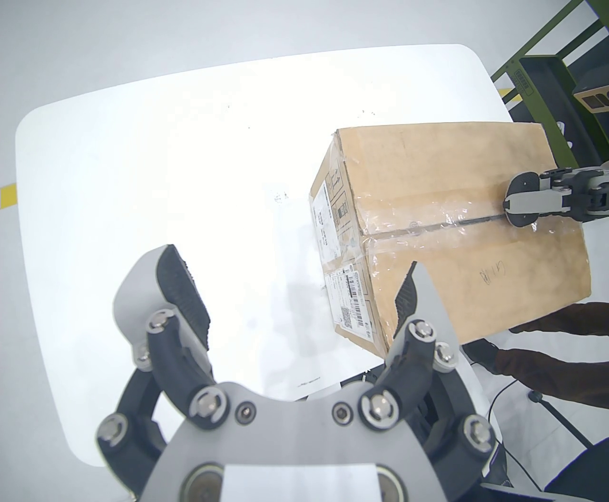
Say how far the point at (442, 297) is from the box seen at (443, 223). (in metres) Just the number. 0.078
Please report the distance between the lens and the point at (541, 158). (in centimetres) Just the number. 27.3
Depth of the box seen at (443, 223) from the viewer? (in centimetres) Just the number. 23.8
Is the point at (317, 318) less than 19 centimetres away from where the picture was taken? No.
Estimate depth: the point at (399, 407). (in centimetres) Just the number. 6.3
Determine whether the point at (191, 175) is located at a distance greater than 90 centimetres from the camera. No.
